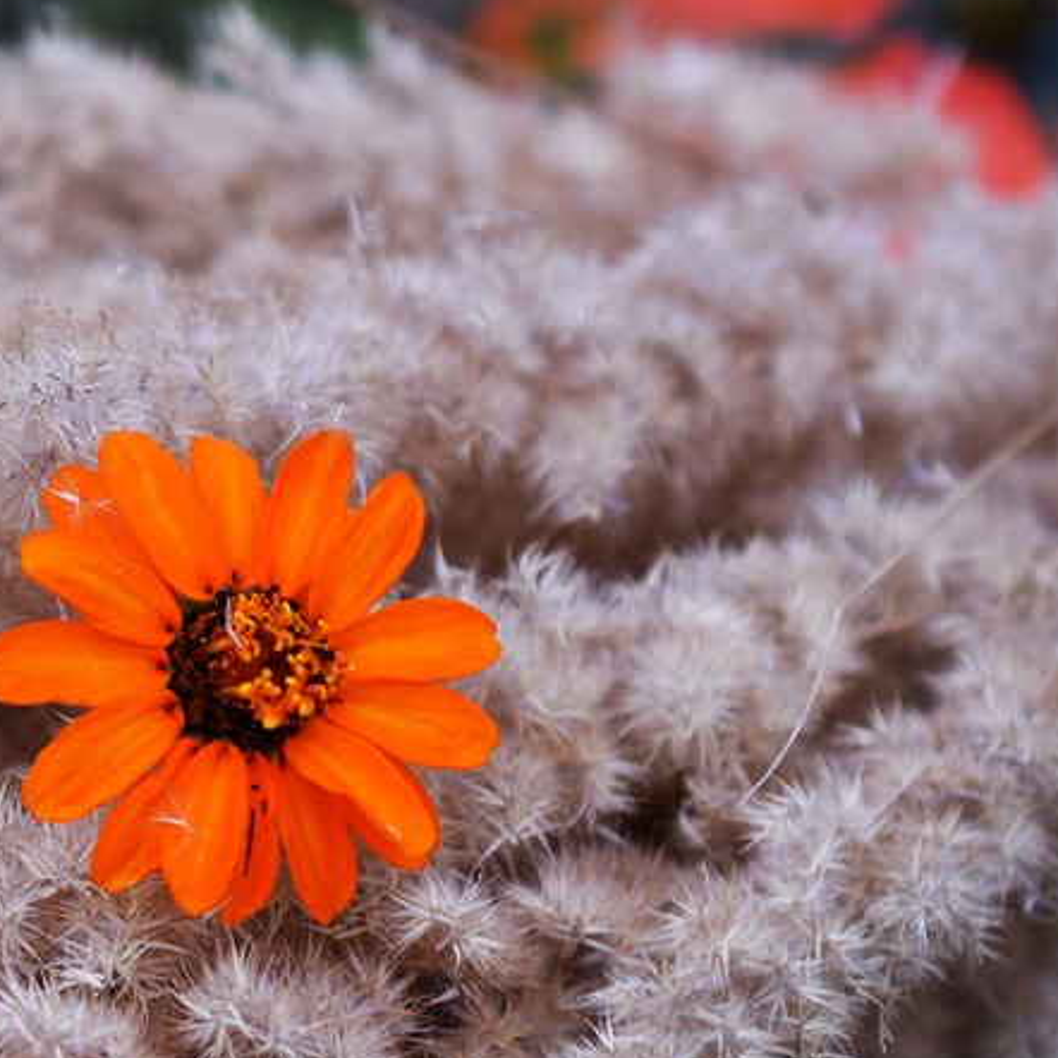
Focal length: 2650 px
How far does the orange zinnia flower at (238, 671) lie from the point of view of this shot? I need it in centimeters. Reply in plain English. The range from the camera to the orange zinnia flower at (238, 671) is 26.7 cm.
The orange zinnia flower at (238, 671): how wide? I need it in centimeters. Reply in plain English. The physical width of the orange zinnia flower at (238, 671) comes out to 5.0 cm.
